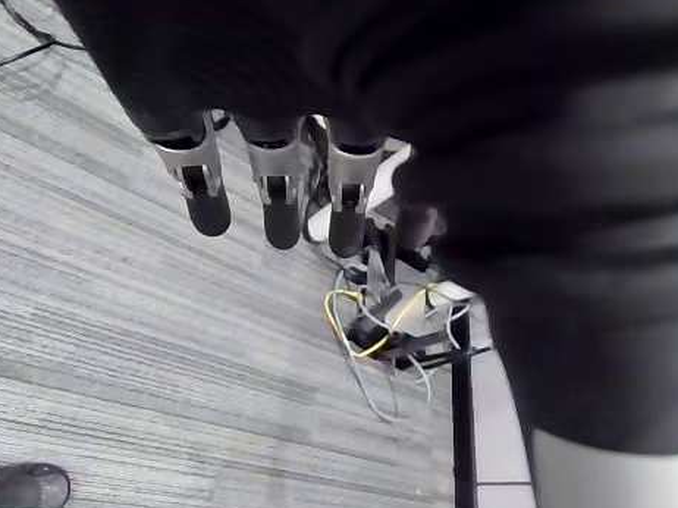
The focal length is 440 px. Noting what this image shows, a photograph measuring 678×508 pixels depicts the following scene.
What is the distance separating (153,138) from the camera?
0.127 metres

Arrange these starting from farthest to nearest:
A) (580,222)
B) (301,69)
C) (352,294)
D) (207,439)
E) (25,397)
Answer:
(352,294) > (207,439) > (25,397) > (301,69) > (580,222)

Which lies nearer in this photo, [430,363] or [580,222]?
[580,222]

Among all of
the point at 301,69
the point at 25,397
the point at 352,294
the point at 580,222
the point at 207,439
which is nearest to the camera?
the point at 580,222

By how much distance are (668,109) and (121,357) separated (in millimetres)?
626

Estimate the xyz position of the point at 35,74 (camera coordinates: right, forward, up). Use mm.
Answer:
(-427, 646, 252)

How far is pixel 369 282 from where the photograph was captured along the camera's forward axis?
89.0 cm

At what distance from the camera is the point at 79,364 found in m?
0.537

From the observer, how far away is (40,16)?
68.0 centimetres

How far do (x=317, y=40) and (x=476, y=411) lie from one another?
3.285 ft

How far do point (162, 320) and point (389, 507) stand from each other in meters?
0.499

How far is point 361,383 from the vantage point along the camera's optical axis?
0.797 m

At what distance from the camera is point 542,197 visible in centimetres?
6.2

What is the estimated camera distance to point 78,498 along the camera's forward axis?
1.591 ft

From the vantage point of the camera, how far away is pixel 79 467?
496mm

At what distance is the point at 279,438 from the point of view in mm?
657

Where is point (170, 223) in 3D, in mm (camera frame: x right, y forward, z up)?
(-256, 688, 43)

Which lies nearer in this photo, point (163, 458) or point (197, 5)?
point (197, 5)

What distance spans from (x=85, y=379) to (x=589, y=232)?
1.989ft

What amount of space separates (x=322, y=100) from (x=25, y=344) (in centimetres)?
57.4

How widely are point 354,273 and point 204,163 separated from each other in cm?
75.3

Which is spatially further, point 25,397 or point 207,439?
point 207,439

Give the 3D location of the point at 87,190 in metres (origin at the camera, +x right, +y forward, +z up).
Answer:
(-0.351, 0.630, 0.087)
